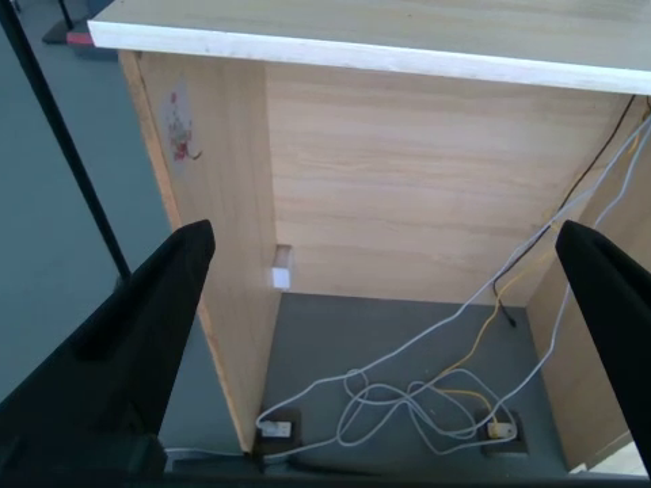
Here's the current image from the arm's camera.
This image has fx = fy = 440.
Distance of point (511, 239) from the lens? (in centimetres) 118.6 centimetres
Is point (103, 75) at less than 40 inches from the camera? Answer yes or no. no
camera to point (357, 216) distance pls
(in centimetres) 116.9 centimetres
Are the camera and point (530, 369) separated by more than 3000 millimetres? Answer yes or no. no
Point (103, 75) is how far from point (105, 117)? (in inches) 12.2 inches
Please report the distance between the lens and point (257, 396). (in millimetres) 1126 millimetres
